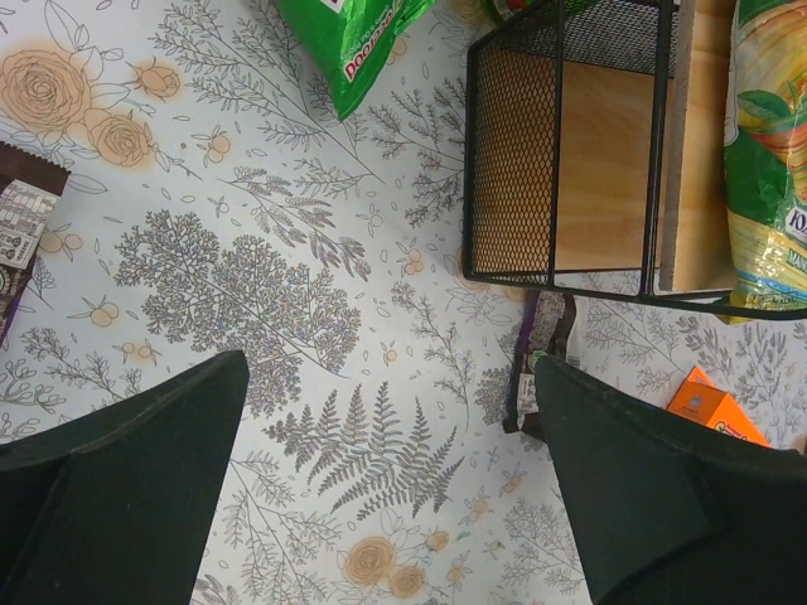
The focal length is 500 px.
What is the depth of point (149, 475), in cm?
9.4
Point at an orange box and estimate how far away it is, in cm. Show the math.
Position in the image: (699, 402)
Opposite edges: (680, 387), (766, 439)
Apparent size = √((766 - 680)² + (439 - 387)²) = 100 px
Real size ≈ 9.6 cm
Distance = focal length × real size / apparent size = 500 × 9.6 / 100 = 48.0 cm
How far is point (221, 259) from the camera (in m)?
0.298
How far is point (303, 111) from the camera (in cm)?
30.3
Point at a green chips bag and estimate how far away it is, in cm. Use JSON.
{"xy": [348, 34], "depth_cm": 25.3}
